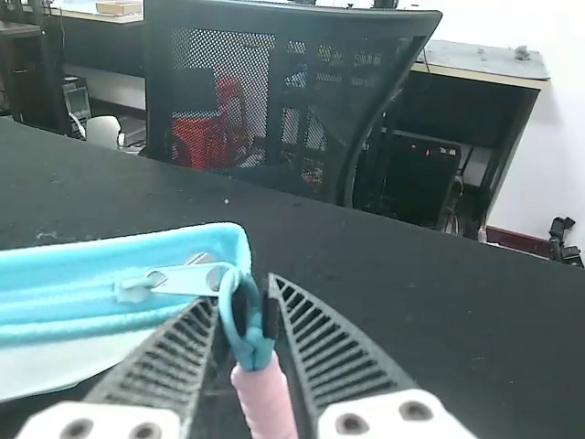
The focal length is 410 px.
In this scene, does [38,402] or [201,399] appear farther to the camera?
[38,402]

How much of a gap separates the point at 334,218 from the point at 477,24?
130.3 cm

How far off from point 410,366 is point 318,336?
0.213 m

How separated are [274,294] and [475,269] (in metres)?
0.307

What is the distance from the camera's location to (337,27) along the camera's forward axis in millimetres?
583

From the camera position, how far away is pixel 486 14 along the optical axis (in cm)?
136.7

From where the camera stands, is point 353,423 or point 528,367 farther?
point 528,367

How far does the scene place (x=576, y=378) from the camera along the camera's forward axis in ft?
0.941

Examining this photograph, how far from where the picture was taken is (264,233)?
0.402 metres

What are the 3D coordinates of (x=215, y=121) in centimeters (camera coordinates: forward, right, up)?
(67.7, -11.6, 15.6)

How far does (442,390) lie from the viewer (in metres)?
0.275

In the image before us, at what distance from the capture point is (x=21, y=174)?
1.565ft

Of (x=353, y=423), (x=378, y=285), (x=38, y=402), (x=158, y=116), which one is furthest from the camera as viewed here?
(x=158, y=116)

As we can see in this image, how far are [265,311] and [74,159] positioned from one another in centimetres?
47.1

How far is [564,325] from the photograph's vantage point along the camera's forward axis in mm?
326

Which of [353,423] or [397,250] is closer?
[353,423]

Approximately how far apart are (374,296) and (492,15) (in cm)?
138.9

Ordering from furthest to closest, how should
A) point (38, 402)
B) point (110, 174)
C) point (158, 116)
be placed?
point (158, 116), point (110, 174), point (38, 402)

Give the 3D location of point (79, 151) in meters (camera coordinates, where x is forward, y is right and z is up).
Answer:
(0.527, -0.262, 0.082)

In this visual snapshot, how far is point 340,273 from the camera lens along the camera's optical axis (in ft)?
1.187

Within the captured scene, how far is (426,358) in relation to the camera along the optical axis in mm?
294

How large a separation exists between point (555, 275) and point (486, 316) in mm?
96

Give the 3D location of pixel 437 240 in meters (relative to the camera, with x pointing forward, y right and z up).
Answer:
(0.404, 0.147, -0.024)
